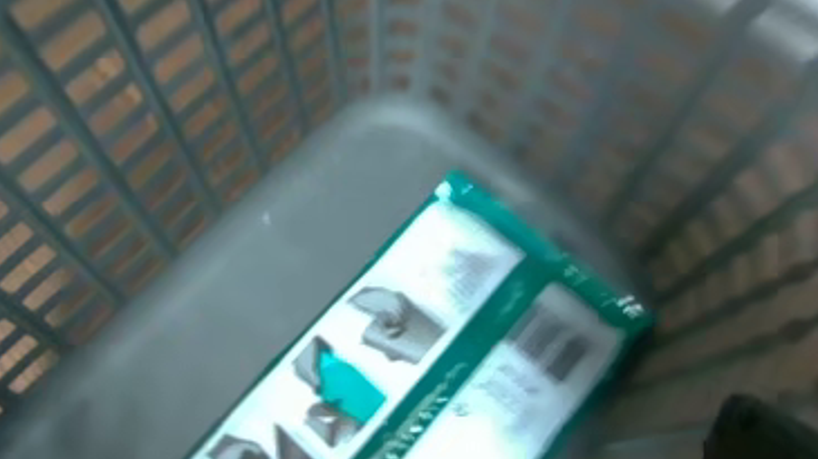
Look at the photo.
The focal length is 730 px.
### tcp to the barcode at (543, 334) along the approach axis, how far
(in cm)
Approx. 24.0 cm.

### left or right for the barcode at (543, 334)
Right, that's it.

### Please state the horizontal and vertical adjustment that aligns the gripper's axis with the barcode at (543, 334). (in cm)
It's 10.2 cm to the right and 17.4 cm down.

